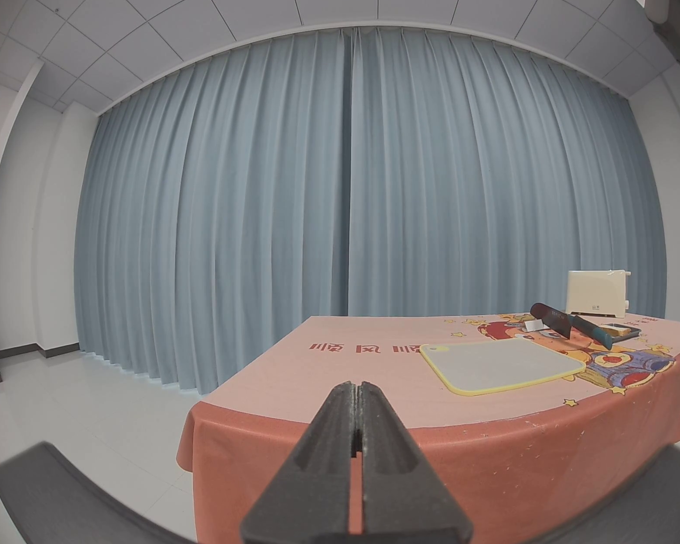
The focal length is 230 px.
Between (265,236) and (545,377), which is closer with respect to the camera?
(545,377)

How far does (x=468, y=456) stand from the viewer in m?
0.154

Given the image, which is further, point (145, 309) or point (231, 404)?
point (145, 309)

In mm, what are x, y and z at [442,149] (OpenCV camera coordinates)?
(620, -752, 1194)

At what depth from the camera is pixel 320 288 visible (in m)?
1.268

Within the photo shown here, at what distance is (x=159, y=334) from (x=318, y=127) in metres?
1.859

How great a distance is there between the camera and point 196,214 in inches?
54.42

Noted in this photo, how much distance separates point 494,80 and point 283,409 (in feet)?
7.022

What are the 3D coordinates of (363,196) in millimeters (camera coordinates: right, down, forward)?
(129, -430, 1233)

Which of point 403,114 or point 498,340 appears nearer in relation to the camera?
point 498,340

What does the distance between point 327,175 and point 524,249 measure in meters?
1.259

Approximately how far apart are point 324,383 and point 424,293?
3.347 ft

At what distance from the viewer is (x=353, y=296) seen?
3.980 ft

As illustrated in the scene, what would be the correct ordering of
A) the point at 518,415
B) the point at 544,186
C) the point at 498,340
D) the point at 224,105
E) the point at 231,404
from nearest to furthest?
the point at 518,415, the point at 231,404, the point at 498,340, the point at 544,186, the point at 224,105

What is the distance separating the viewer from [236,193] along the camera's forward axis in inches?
53.53

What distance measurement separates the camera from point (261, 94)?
1328mm

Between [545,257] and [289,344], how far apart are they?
5.068 ft

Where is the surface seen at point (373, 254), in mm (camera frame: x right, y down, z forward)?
(189, -98, 1246)

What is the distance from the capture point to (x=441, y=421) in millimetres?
196

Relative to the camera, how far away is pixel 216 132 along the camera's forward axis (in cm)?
139.5

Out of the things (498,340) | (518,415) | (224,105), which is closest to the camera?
(518,415)

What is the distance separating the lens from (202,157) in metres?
1.373

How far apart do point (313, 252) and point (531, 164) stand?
5.014 feet
